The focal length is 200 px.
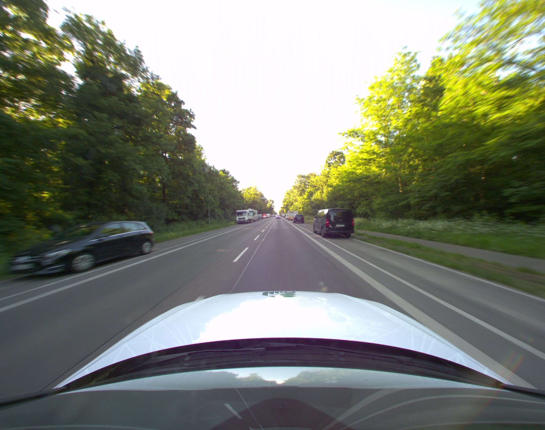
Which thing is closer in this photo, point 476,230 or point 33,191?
point 476,230

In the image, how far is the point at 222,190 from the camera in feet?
178

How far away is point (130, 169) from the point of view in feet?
47.8

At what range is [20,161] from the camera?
386 inches

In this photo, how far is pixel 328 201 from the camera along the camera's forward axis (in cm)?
3503

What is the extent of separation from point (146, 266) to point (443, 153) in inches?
675

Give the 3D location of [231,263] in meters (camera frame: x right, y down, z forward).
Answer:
(-1.42, 1.57, 6.50)

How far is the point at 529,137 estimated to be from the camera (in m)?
8.07

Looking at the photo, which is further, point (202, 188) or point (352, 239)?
point (202, 188)

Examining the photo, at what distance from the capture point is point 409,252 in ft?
25.8

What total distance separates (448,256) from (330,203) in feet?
97.3

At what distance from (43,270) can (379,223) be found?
1978cm

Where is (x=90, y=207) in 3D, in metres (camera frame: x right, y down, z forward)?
(-14.25, -0.44, 15.61)

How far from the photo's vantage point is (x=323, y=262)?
21.0 ft

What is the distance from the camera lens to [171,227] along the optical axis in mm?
24873

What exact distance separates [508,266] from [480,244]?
143 inches

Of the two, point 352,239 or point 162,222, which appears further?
point 162,222

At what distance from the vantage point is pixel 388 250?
8600 millimetres

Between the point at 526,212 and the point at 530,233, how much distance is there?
3860 millimetres

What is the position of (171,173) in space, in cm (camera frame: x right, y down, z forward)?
(-1200, -452, 2340)

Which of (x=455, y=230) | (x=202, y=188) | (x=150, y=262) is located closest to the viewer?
(x=150, y=262)

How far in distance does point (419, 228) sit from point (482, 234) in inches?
146

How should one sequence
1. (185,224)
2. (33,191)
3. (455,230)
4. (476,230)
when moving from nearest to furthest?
(476,230)
(455,230)
(33,191)
(185,224)
